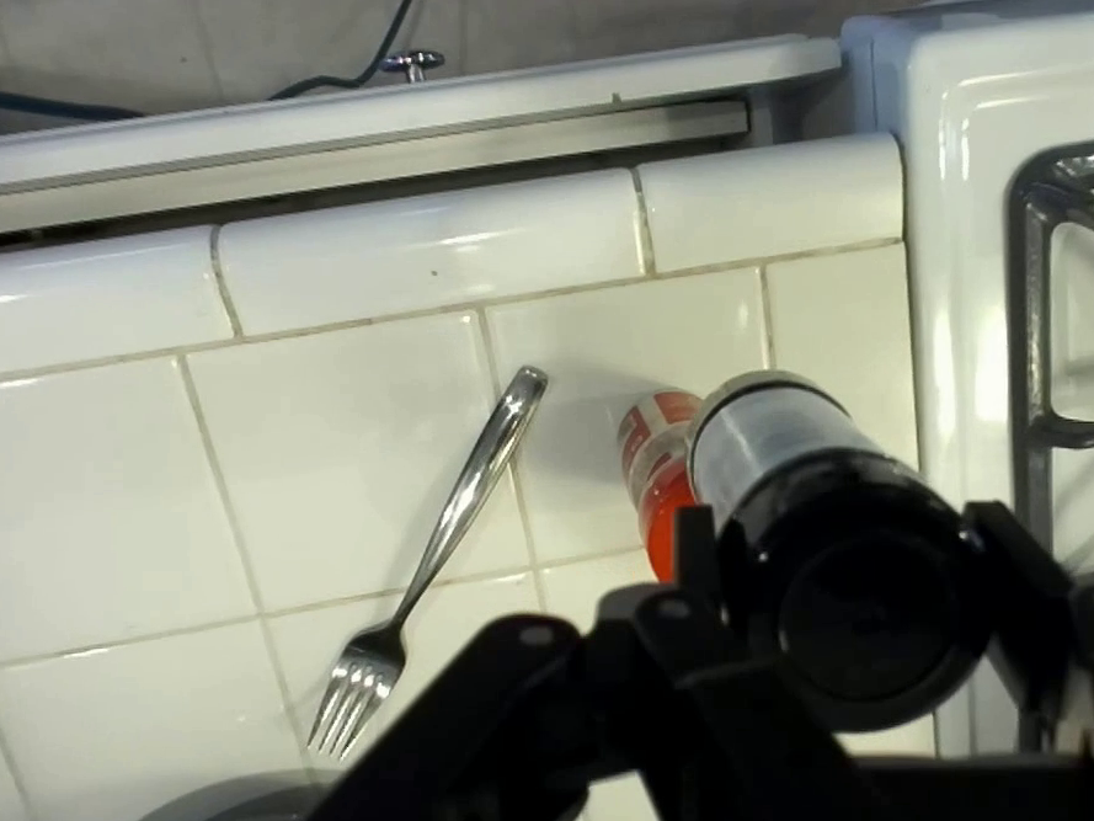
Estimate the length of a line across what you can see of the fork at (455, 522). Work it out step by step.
Actual span ≈ 18.4 cm
Edge pixels: (318, 752), (545, 373)
Span in pixels = √((545 - 318)² + (752 - 373)²) = 442 px
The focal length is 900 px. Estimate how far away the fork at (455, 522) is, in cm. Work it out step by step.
Distance from the camera = focal length · actual span / span in pixels = 900 · 18.4 / 442 = 37.5 cm
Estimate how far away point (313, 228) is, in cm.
33.4
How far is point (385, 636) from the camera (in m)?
0.372
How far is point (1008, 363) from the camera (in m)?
0.392
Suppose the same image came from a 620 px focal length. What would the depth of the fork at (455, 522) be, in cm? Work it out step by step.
Distance from the camera = focal length · actual span / span in pixels = 620 · 18.4 / 442 = 25.8 cm
